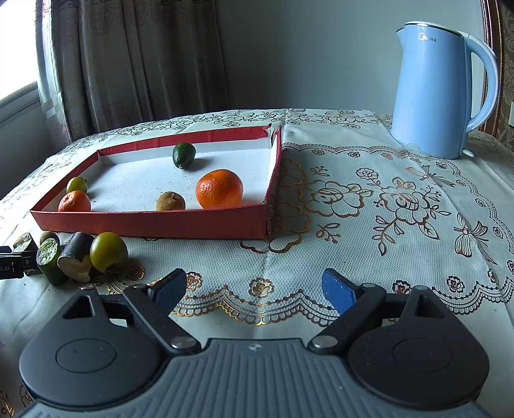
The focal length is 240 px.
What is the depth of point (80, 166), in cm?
31.5
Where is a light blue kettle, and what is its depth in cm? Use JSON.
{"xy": [432, 121], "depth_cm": 28.6}
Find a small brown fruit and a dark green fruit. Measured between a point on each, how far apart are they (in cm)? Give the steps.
Small brown fruit: pixel (170, 201), depth ≈ 21.0 cm
Dark green fruit: pixel (184, 151), depth ≈ 30.1 cm
Offset in the image plane ≈ 7.2 cm
Depth offset = 30.1 − 21.0 = 9.1 cm
Total distance = √(offset in the image plane² + depth offset²) = √(7.2² + 9.1²) = 11.6 cm
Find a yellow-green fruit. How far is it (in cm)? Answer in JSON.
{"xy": [108, 253], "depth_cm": 16.3}
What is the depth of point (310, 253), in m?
0.179
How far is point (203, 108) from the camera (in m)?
1.148
